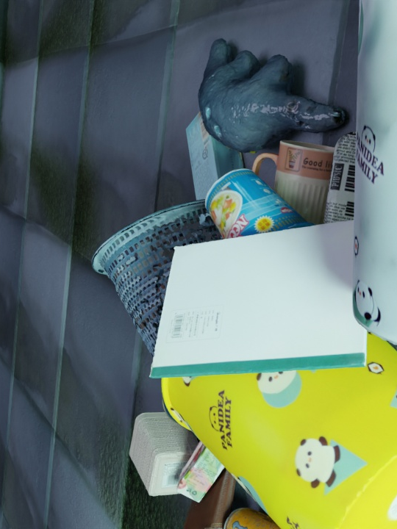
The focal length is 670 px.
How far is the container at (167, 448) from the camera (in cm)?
108.3
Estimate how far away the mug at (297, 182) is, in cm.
80.4
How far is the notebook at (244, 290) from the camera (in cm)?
63.5
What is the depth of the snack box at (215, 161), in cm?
102.3
